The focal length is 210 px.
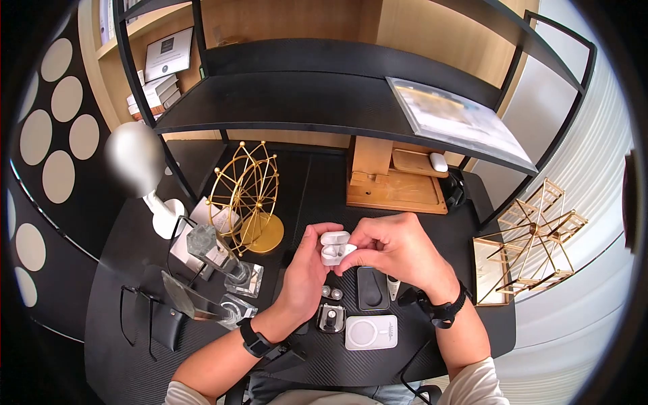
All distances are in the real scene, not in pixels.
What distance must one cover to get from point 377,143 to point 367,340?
41.1 cm

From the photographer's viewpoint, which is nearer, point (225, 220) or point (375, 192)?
point (225, 220)

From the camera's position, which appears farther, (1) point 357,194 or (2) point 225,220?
(1) point 357,194

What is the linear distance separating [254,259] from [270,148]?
1.180 ft

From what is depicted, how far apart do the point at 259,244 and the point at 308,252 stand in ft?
0.65

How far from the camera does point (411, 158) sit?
494 mm

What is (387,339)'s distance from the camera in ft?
0.98

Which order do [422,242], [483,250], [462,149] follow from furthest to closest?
1. [483,250]
2. [462,149]
3. [422,242]

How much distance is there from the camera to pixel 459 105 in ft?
1.12

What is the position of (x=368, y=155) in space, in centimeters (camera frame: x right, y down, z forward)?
(10.4, -10.8, 46.6)

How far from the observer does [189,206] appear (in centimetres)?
43.2

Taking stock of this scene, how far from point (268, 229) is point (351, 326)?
256mm

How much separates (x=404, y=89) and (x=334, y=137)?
344mm

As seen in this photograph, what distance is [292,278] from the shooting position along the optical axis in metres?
0.23

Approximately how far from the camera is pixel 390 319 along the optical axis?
324 millimetres

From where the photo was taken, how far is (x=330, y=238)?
0.29 meters

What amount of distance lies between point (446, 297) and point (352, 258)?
0.14m

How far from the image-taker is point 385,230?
0.22 meters

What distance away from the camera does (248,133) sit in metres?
0.65

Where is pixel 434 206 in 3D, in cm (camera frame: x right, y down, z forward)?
(28.5, 1.1, 48.3)

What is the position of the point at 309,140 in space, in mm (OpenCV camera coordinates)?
(-46, -196, 643)

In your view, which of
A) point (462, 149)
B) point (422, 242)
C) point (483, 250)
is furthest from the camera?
point (483, 250)
